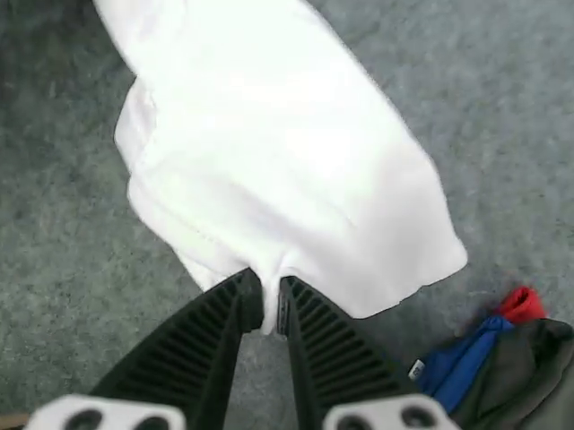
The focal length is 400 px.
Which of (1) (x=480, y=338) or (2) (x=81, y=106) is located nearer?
(2) (x=81, y=106)

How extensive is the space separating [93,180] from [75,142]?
18mm

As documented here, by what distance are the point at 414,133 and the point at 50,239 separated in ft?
0.647

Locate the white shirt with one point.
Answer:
(270, 152)

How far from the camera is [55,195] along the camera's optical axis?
7.18 inches

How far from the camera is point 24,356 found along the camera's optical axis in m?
0.183

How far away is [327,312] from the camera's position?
0.111 meters

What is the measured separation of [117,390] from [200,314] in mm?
30

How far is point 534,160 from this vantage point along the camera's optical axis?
26.6 centimetres

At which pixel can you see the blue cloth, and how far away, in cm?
[457, 363], 22.0 cm

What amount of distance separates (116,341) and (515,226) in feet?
0.804

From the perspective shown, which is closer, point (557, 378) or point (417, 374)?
point (557, 378)

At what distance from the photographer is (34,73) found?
0.177 metres

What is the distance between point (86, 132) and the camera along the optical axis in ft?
0.605

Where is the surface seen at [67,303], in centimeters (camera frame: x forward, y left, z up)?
(18.7, 10.5, -4.1)

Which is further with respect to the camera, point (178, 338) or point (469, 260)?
point (469, 260)

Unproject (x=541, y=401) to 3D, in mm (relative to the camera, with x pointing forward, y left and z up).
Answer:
(193, -117, -89)

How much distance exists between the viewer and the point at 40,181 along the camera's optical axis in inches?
7.09

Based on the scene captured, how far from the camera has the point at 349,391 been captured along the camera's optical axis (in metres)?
0.083

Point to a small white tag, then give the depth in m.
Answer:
[417,367], 0.245 m
